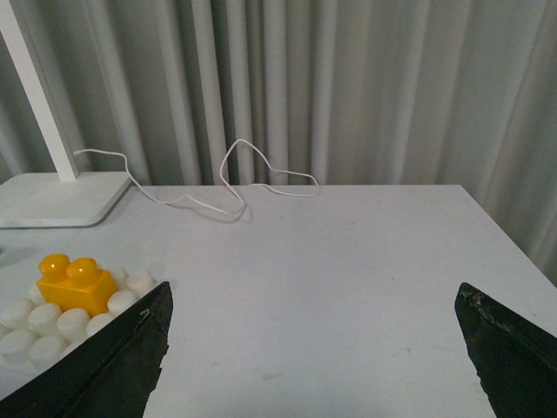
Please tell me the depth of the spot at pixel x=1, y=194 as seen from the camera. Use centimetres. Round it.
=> 56 centimetres
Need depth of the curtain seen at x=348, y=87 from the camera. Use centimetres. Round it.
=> 56 centimetres
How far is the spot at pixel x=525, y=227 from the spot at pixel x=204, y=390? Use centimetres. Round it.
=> 65 centimetres
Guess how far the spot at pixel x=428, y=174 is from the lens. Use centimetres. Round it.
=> 64 centimetres
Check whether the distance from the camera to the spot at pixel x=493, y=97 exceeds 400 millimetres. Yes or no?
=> yes
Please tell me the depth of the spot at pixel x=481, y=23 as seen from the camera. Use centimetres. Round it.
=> 51 centimetres
